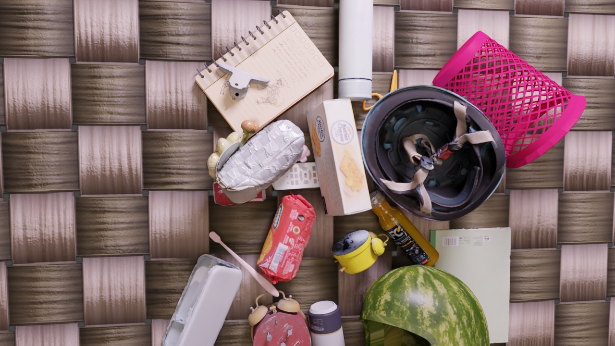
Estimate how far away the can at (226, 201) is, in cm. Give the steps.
Edge pixels: (212, 191), (265, 198)
Actual size ≈ 10.2 cm
Size in pixels = √((265 - 212)² + (198 - 191)²) = 53 px
Focal length ≈ 440 px
Distance = focal length × actual size / size in pixels = 440 × 10.2 / 53 = 84.7 cm
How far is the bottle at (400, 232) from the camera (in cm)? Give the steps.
Edge pixels: (369, 195), (433, 266)
Actual size ≈ 19.3 cm
Size in pixels = √((433 - 369)² + (266 - 195)²) = 96 px
Distance = focal length × actual size / size in pixels = 440 × 19.3 / 96 = 88.5 cm
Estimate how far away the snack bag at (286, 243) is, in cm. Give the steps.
Edge pixels: (304, 197), (271, 282)
Actual size ≈ 17.6 cm
Size in pixels = √((304 - 271)² + (282 - 197)²) = 91 px
Distance = focal length × actual size / size in pixels = 440 × 17.6 / 91 = 85.1 cm
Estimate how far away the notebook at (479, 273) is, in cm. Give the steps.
Edge pixels: (491, 228), (491, 343)
Actual size ≈ 24.8 cm
Size in pixels = 343 - 228 = 115 px
Distance = focal length × actual size / size in pixels = 440 × 24.8 / 115 = 94.9 cm
